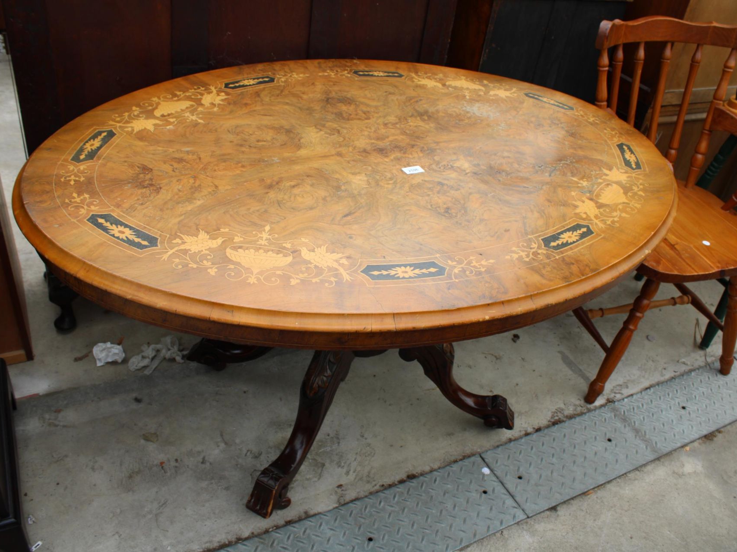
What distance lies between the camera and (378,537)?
5.34 feet

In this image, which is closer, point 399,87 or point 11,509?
point 11,509

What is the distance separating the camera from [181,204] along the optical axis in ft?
4.10

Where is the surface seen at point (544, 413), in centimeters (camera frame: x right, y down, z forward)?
(63, 49, 209)

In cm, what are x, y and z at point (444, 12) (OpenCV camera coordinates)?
(32, -110, 245)

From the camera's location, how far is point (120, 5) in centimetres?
190

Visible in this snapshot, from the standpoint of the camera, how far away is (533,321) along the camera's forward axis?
1.12m

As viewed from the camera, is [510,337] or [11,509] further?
[510,337]

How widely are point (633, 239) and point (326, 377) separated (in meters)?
0.86

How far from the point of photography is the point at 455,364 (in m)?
2.26

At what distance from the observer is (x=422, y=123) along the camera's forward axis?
176cm

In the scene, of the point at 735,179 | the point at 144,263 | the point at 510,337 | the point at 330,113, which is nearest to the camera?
the point at 144,263

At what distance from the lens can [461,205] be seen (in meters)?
1.37

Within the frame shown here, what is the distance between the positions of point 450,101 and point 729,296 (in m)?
1.30

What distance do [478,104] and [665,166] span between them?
620mm

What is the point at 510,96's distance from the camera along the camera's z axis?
6.64 feet

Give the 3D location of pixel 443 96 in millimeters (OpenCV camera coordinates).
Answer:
(250, -602, 1967)

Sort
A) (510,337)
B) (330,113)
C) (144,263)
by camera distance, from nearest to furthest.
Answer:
(144,263), (330,113), (510,337)

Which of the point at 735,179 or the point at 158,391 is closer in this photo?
the point at 158,391

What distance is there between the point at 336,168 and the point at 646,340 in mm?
1733

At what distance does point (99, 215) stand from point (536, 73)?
2313 mm

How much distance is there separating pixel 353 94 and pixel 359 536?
1333 millimetres

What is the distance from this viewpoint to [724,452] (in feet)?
6.69
